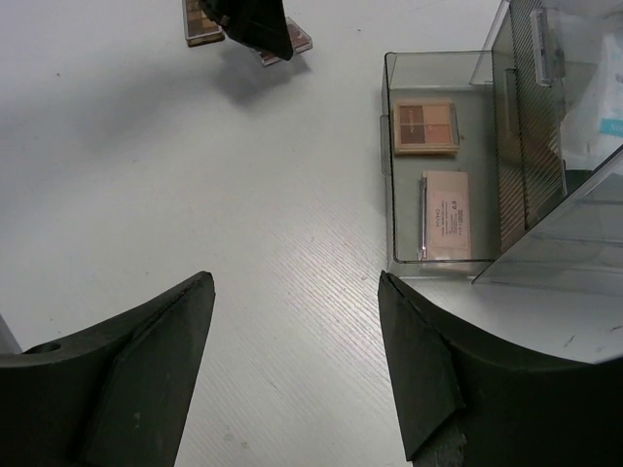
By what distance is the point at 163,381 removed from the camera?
0.325 feet

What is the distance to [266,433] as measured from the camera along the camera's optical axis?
1.054ft

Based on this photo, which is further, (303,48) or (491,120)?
(303,48)

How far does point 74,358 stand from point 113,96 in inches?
20.27

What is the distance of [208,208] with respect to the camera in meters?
0.41

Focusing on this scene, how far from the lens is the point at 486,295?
1.159ft

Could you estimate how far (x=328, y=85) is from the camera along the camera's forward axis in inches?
18.39

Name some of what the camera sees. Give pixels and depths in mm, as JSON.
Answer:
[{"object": "pulled-out drawer", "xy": [439, 262], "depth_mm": 346}]

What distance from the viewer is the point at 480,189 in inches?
15.52

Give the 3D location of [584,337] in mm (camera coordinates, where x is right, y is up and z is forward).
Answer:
(241, -86, 332)

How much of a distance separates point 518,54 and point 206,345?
37.2cm

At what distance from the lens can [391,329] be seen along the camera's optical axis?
129mm

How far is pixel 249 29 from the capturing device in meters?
0.39

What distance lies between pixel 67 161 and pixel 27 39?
0.24 m

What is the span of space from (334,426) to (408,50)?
1.449ft

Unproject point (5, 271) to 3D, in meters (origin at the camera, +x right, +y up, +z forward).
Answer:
(-0.325, -0.035, 0.399)

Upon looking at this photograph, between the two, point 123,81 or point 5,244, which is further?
point 123,81

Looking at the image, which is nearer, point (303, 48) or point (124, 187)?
point (124, 187)
